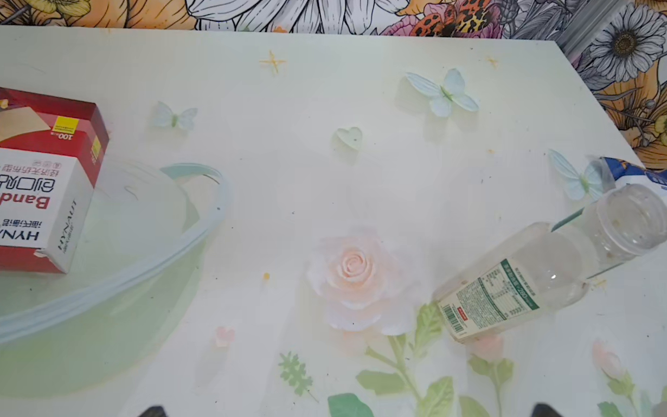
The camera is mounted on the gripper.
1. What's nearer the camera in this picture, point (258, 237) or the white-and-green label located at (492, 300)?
the white-and-green label located at (492, 300)
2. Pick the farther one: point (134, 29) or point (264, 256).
point (134, 29)
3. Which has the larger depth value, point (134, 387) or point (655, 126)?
point (655, 126)
